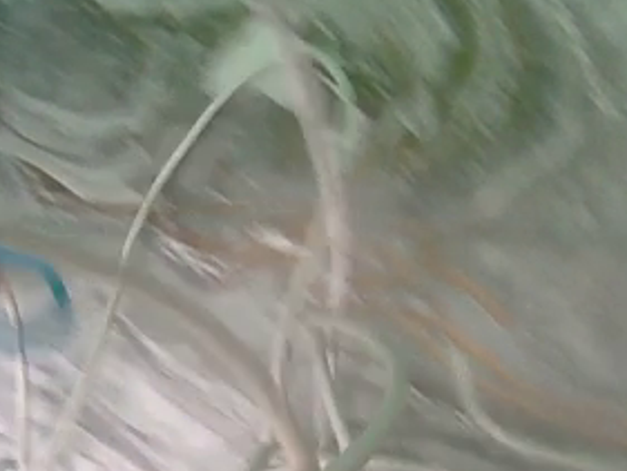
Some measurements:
(1) I'm checking: point (3,117) further than 80 millimetres from the camera?
[a] No
[b] Yes
Solution: [b] Yes
(2) I'm checking: point (367,393) further than 60 millimetres from the camera?
[a] Yes
[b] No
Solution: [a] Yes
(3) I'm checking: point (179,152) further than 130 millimetres from the camera?
[a] Yes
[b] No
Solution: [a] Yes
(4) I'm checking: point (422,239) further than 200 millimetres from the camera?
[a] Yes
[b] No
Solution: [b] No
